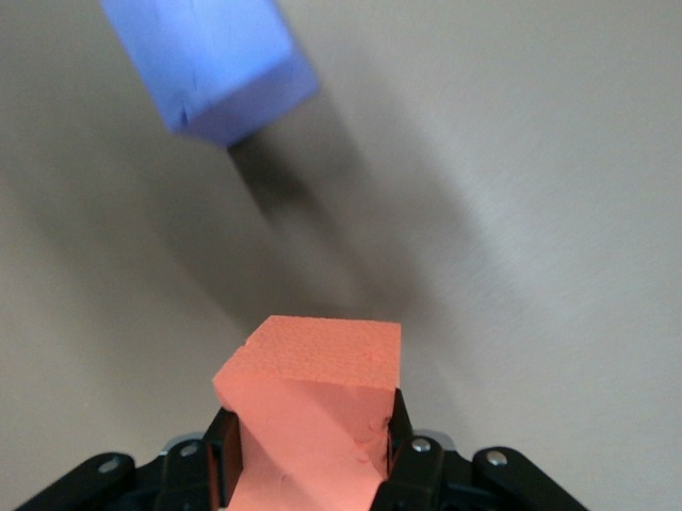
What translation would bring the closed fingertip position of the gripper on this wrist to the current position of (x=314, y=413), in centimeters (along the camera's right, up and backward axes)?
(0.2, 1.1, 3.5)

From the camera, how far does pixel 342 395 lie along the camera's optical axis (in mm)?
127

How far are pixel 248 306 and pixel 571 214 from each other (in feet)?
0.59

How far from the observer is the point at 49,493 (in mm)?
96

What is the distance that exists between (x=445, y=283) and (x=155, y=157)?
0.18 m

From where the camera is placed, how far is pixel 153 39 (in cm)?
16.8

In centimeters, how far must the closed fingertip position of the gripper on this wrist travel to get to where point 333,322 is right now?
3.5

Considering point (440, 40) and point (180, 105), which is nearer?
point (180, 105)

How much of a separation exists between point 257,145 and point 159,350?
0.455ft

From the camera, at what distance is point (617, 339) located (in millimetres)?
212

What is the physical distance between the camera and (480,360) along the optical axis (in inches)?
8.82

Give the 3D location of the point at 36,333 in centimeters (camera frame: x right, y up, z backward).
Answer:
(-19.8, -5.0, -26.4)

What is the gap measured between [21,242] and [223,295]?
13.6 cm

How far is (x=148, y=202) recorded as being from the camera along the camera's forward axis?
24.0 centimetres

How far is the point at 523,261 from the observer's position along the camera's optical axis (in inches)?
8.41

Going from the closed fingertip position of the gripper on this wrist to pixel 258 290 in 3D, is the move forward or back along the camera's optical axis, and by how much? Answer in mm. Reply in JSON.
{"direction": "forward", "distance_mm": 74}

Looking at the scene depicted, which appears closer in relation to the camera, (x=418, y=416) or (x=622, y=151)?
(x=622, y=151)

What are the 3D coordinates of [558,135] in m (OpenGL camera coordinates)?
(0.107, 0.060, -0.203)

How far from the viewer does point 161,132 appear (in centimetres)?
23.3

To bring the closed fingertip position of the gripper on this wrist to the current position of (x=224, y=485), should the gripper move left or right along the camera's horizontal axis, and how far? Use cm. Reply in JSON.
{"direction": "left", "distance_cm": 2.4}

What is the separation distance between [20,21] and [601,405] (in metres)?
0.39

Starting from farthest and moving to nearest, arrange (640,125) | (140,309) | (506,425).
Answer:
(140,309), (506,425), (640,125)

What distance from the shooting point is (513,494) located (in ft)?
0.30

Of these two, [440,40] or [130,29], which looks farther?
[440,40]

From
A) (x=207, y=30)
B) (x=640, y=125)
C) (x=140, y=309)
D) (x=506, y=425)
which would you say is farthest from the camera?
(x=140, y=309)

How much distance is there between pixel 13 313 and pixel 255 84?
0.23 m

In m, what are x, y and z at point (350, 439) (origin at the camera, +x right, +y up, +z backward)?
(0.002, -0.057, -0.129)
